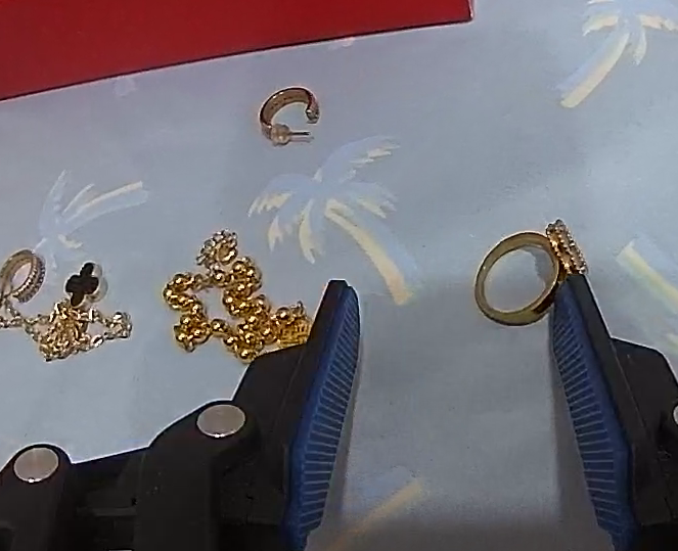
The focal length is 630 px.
### How far away from the viewer does the point at x=50, y=349 sit, in centimeters?
Approximately 16.7 centimeters

### Estimate how far from the lens the red tray seen at x=207, y=19 is. [centimeters]
Approximately 18.8 centimeters

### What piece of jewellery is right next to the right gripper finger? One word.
Ring

### Camera-to-point at x=164, y=388 range, in centimeters?
Approximately 14.9 centimeters

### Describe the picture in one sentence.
A black gripper with blue ribbed pads is open over a pale palm-tree-patterned surface holding several pieces of gold-coloured jewellery, with a flat red object at the top left.

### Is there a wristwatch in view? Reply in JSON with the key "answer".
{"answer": "no"}

